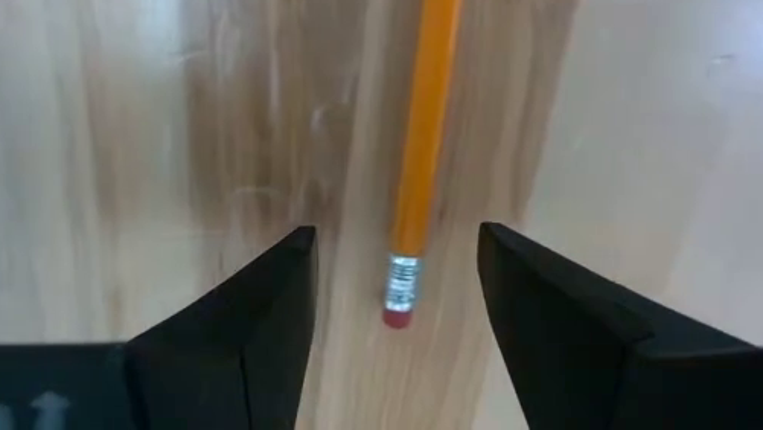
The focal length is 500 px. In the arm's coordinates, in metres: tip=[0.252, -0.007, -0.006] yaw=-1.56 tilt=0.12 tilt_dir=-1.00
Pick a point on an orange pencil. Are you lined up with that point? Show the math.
Orange pencil: at (427, 142)
Where the gripper would land: (392, 238)
Error right in the picture ≈ 0.006 m
Error up in the picture ≈ 0.023 m
Picture right, in the arm's axes = (cos(yaw), sin(yaw)) = (cos(-1.56), sin(-1.56)) = (0.011, -1.000)
Picture up, in the arm's axes = (-sin(yaw), cos(yaw)) = (1.000, 0.011)
Move = error right × picture right + error up × picture up = 0.006 × (0.011, -1.000) + 0.023 × (1.000, 0.011) = (0.023, -0.006) m
Target = tip + move = (0.252, -0.007) + (0.023, -0.006) = (0.275, -0.013) m
Distance to move = √(0.023² + (-0.006)²) = 0.024 m
Lined up (within 0.02 m)? 0.024 ≥ 0.02, so no
